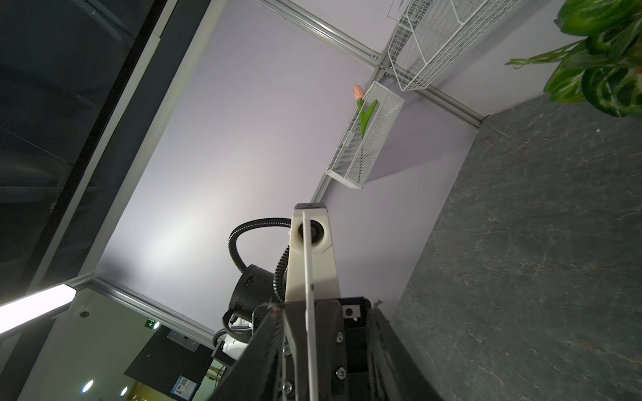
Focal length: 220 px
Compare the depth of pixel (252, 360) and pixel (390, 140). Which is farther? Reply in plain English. For pixel (252, 360) versus pixel (390, 140), the deeper object is pixel (390, 140).
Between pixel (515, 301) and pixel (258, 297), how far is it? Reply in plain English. Pixel (258, 297) and pixel (515, 301) sit about 44.2 centimeters from each other.
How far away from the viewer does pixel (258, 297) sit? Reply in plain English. The range from the camera to pixel (258, 297) is 23.6 centimeters.
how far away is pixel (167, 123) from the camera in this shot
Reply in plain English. Relative to the camera, pixel (167, 123) sits at a depth of 75.0 centimeters.
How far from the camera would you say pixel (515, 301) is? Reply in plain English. The estimated depth of pixel (515, 301) from the camera is 39.5 centimeters.
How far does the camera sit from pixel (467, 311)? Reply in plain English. Measured from the camera, pixel (467, 311) is 47.5 centimeters away.
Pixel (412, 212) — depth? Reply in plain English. The camera is separated from pixel (412, 212) by 75.8 centimeters.
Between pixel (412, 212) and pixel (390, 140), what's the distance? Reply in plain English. Pixel (412, 212) and pixel (390, 140) sit about 24.0 centimeters from each other.
